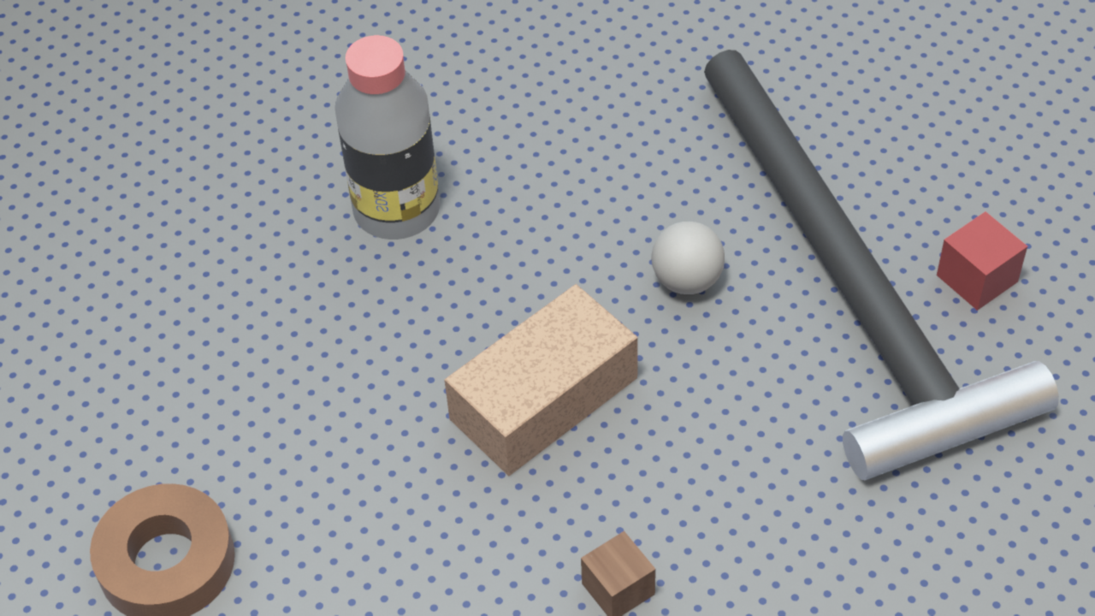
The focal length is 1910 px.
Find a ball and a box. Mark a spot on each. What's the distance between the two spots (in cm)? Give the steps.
Ball: pixel (688, 257), depth ≈ 101.8 cm
Box: pixel (541, 379), depth ≈ 97.0 cm
Gap in the image plane ≈ 10.0 cm
Depth gap = 101.8 - 97.0 = 4.8 cm
Distance = √(gap in the image plane² + depth gap²) = √(10.0² + 4.8²) = 11.1 cm
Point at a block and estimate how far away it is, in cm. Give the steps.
Pixel: (981, 260)
Edge pixels: (951, 234), (1011, 286)
Size in the image = √((1011 - 951)² + (286 - 234)²) = 79 px
Actual size ≈ 4.5 cm
Distance from the camera = focal length × actual size / size in the image = 1910 × 4.5 / 79 = 108.8 cm
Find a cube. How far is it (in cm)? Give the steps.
Pixel: (618, 576)
Edge pixels: (599, 546), (637, 605)
Size in the image = √((637 - 599)² + (605 - 546)²) = 70 px
Actual size ≈ 3.4 cm
Distance from the camera = focal length × actual size / size in the image = 1910 × 3.4 / 70 = 92.8 cm
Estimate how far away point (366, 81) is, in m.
0.991
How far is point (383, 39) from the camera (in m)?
1.003
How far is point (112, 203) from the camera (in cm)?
110.1
